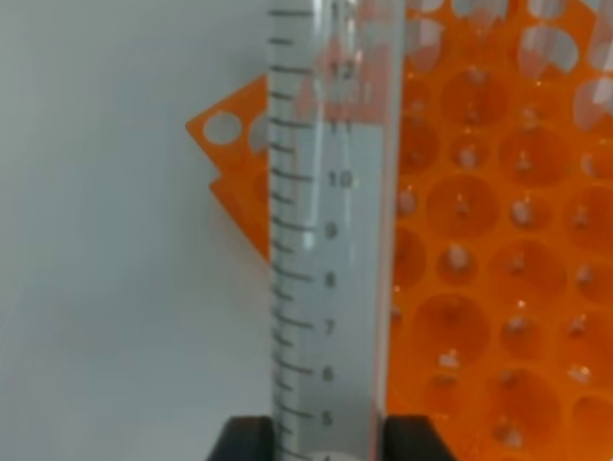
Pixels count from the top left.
**Question:** Compared to pixel (463, 243), how much farther from the lens is pixel (54, 69)? Give it in centimeters. Digits only.
**Answer:** 12.2

**Question:** Is pixel (12, 217) more remote from the camera than pixel (483, 143)? Yes or no?
**Answer:** yes

**Question:** What is the depth value of pixel (230, 133)? Give it in centimeters. Digits only.
**Answer:** 36.9

**Question:** What's the distance from my viewpoint to pixel (575, 209)? Give it in centimeters. Digits only.
**Answer:** 32.6

**Question:** How far from the camera would you say the rack seen at (524, 272) is? Give it in centimeters. Digits only.
**Answer:** 32.1

**Question:** What is the distance between the camera and pixel (482, 57)? Give it in centimeters. Digits only.
**Answer:** 36.8

